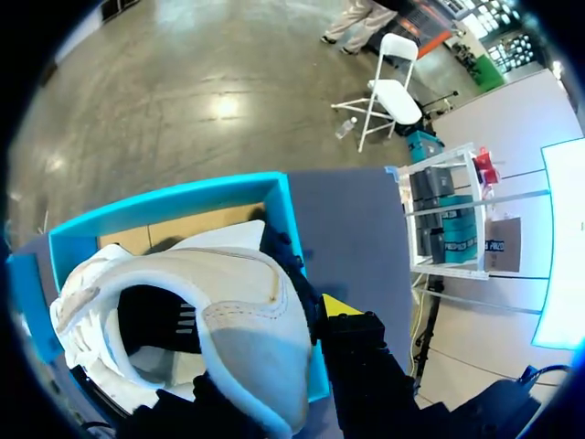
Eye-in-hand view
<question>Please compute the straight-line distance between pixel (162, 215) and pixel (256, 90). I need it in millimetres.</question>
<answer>Roughly 1333 mm</answer>
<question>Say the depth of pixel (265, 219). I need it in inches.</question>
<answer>Roughly 12.3 in</answer>
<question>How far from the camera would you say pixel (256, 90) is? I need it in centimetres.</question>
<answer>Roughly 111.8 cm</answer>
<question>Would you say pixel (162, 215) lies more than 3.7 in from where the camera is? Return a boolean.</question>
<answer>True</answer>
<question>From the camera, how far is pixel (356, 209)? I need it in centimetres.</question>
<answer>Roughly 38.1 cm</answer>
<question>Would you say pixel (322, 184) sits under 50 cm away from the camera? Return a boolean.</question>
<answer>True</answer>
